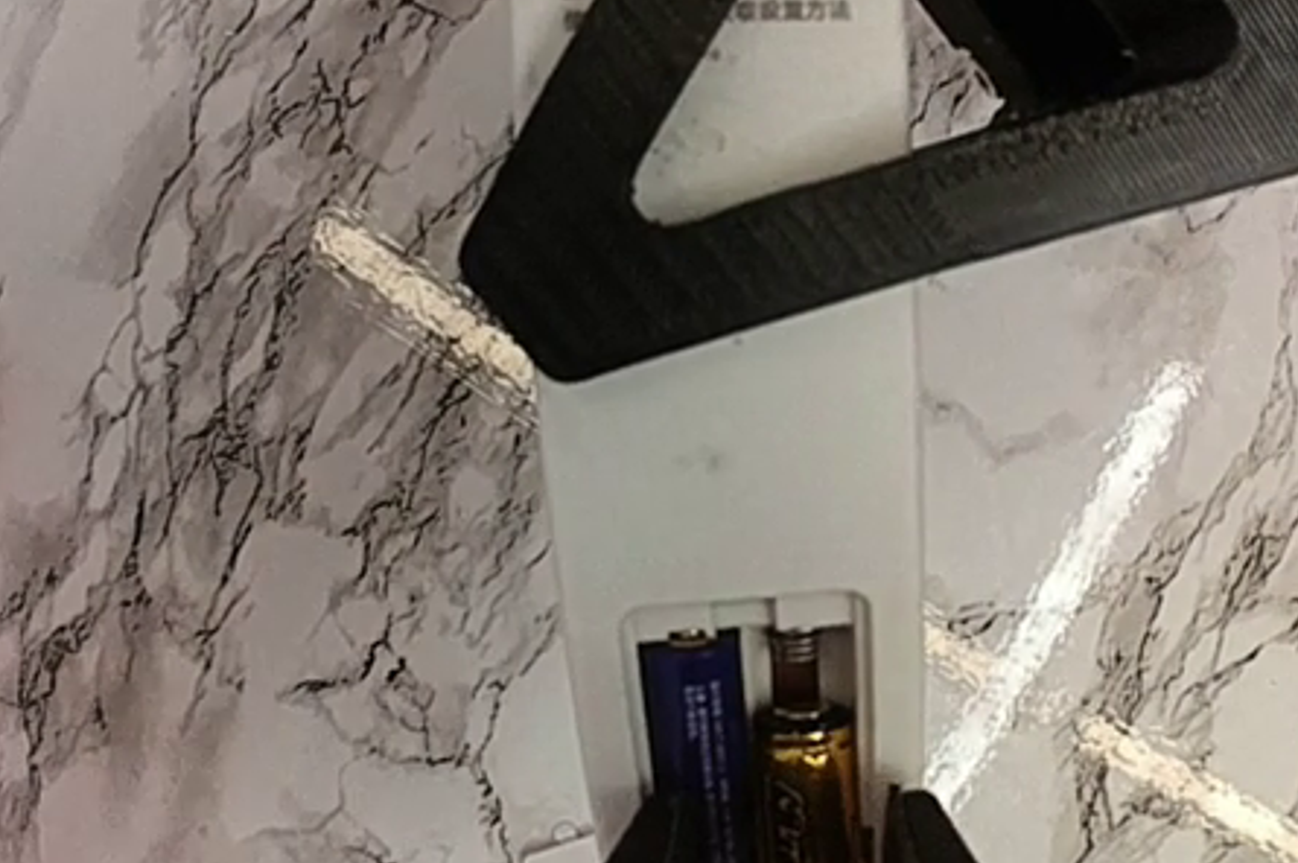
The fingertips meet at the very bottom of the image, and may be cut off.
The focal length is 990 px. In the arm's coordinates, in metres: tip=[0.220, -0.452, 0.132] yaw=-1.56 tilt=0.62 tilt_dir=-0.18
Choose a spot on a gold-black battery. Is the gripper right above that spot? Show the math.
Gold-black battery: at (812, 776)
Spot straight below the gripper: (792, 835)
Gap right in the picture ~ 0.001 m
Gap up in the picture ~ 0.007 m
Picture right, in the arm's axes = (cos(yaw), sin(yaw)) = (cos(-1.56), sin(-1.56)) = (0.011, -1.000)
Picture up, in the arm's axes = (-sin(yaw), cos(yaw)) = (1.000, 0.011)
Move = gap right * picture right + gap up * picture up = 0.001 * (0.011, -1.000) + 0.007 * (1.000, 0.011) = (0.007, -0.001) m
New position = tip + move = (0.220, -0.452) + (0.007, -0.001) = (0.227, -0.453) m
Length of the move = sqrt(0.007**2 + (-0.001)**2) = 0.007 m
Lined up (within 0.02 m)? 0.007 < 0.02, so yes
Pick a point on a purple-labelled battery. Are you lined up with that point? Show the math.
Purple-labelled battery: at (695, 712)
Spot straight below the gripper: (792, 835)
Gap right in the picture ~ -0.010 m
Gap up in the picture ~ 0.014 m
Picture right, in the arm's axes = (cos(yaw), sin(yaw)) = (cos(-1.56), sin(-1.56)) = (0.011, -1.000)
Picture up, in the arm's axes = (-sin(yaw), cos(yaw)) = (1.000, 0.011)
Move = gap right * picture right + gap up * picture up = -0.010 * (0.011, -1.000) + 0.014 * (1.000, 0.011) = (0.014, 0.010) m
New position = tip + move = (0.220, -0.452) + (0.014, 0.010) = (0.234, -0.442) m
Length of the move = sqrt(0.014**2 + 0.010**2) = 0.017 m
Lined up (within 0.02 m)? 0.017 < 0.02, so yes
